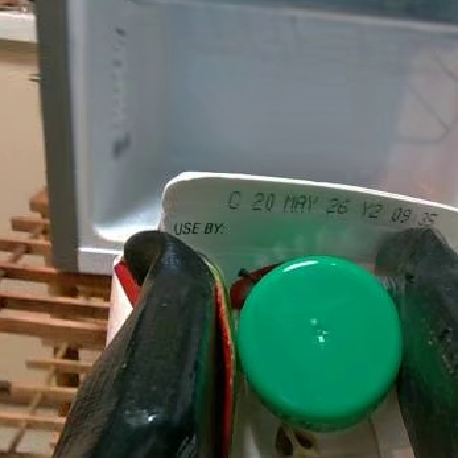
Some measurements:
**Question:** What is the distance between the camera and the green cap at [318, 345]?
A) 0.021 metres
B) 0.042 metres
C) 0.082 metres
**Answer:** C)

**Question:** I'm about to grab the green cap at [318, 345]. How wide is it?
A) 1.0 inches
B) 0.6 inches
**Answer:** A)

